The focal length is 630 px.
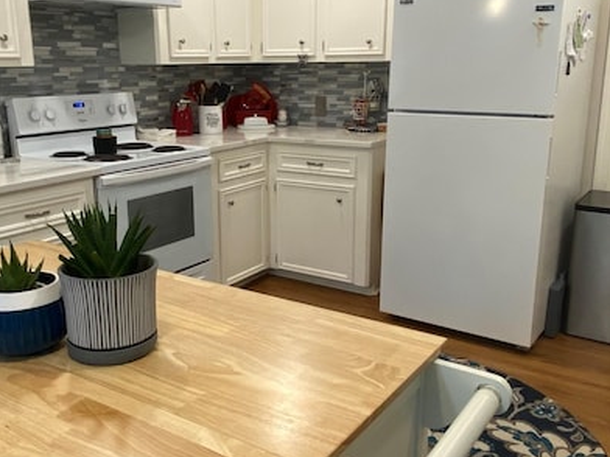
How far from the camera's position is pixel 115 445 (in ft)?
2.59

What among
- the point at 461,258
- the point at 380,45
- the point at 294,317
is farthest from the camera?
the point at 380,45

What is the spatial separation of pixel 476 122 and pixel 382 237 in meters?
0.87

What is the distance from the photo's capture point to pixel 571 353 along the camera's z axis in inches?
120

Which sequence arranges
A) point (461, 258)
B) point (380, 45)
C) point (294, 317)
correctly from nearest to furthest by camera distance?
point (294, 317), point (461, 258), point (380, 45)

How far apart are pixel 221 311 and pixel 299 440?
1.49ft

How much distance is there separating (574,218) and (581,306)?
44 cm

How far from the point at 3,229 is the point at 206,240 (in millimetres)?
1161

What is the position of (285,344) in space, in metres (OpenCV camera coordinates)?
(-0.03, 0.20, 1.09)

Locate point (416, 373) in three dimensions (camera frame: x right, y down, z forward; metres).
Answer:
(0.18, 0.23, 1.02)

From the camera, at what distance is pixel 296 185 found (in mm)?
3729

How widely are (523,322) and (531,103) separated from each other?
3.28 feet

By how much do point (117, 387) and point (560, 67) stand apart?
7.93ft

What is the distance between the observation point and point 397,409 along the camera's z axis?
3.51 feet

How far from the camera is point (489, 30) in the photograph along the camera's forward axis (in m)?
2.76

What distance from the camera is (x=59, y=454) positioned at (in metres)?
0.77

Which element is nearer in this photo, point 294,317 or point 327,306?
point 294,317

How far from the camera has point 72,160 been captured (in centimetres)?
282

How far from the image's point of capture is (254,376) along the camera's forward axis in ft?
3.19

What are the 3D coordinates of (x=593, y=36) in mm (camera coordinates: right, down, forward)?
(1455, -973, 3243)

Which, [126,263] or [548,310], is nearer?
[126,263]

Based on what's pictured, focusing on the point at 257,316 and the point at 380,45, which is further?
the point at 380,45

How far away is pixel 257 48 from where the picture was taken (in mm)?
4041
